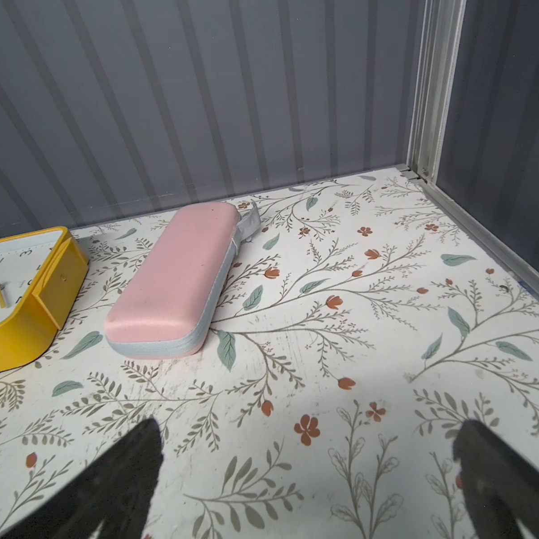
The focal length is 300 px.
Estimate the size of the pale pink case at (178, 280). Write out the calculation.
Actual size ≈ 17.3 cm
Edges: (141, 358), (217, 202)
Apparent size = √((217 − 141)² + (358 − 202)²) = 174 px
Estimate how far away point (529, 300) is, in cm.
26.6
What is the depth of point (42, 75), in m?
0.337
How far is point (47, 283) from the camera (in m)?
0.268
